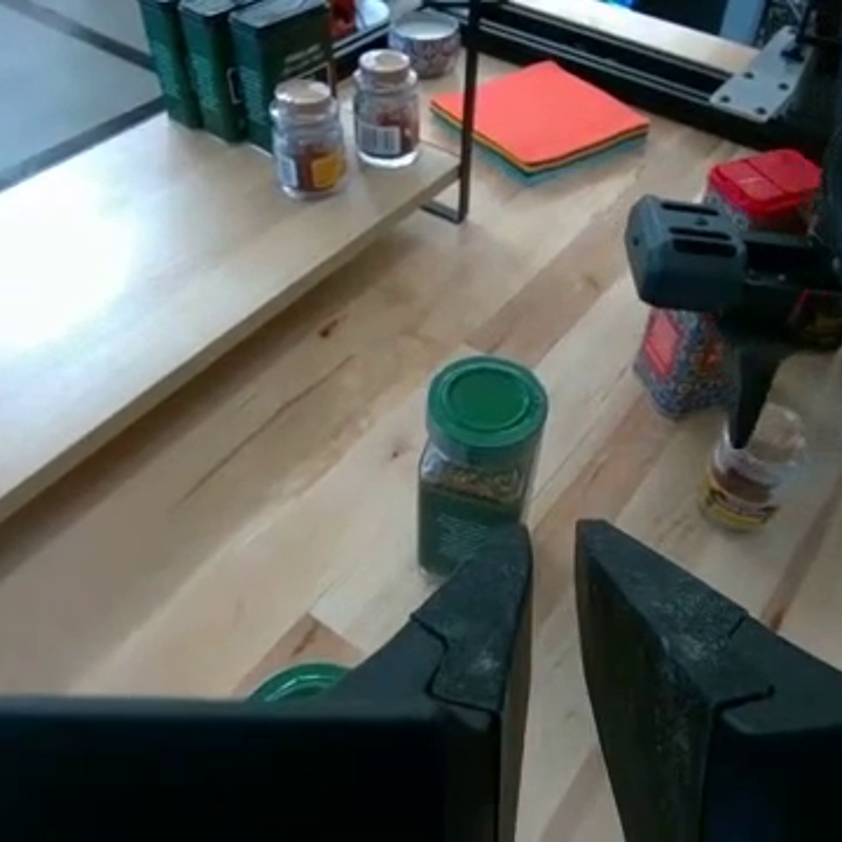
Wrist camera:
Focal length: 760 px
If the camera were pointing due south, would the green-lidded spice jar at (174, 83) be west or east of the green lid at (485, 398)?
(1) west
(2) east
(2)
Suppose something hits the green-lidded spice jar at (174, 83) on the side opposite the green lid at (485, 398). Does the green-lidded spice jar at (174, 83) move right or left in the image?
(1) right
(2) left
(1)
